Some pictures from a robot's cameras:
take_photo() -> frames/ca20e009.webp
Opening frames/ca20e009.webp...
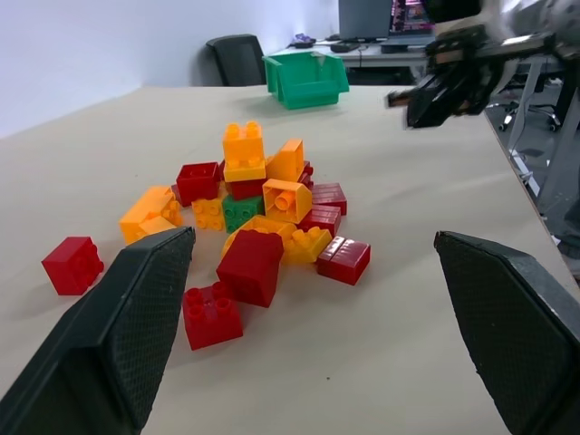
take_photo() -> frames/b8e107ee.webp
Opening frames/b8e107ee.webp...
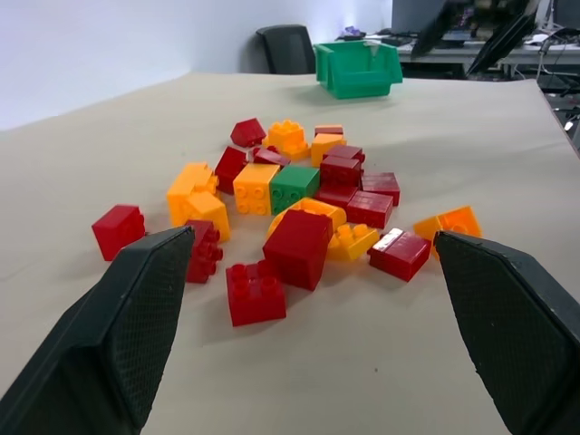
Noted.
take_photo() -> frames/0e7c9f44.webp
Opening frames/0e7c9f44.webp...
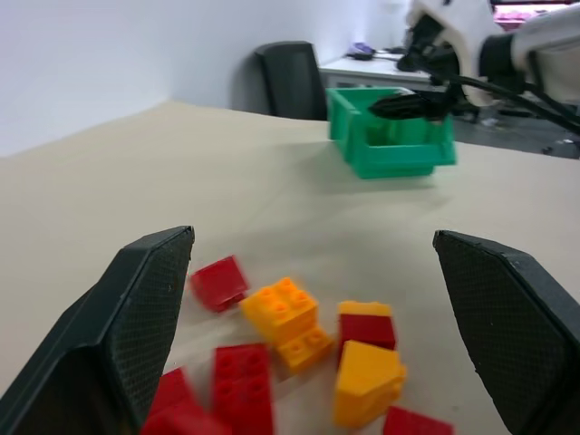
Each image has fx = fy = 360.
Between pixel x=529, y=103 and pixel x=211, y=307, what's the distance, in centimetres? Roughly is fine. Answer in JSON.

{"value_cm": 30}

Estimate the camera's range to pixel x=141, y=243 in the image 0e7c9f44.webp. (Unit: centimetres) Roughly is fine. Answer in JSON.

{"value_cm": 8}

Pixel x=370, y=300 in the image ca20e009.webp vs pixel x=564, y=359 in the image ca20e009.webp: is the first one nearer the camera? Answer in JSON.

{"value": false}

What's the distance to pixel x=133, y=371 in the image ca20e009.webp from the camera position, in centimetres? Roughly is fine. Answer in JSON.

{"value_cm": 6}

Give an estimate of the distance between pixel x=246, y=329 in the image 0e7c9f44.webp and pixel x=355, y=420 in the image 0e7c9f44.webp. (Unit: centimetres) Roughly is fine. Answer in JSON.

{"value_cm": 10}

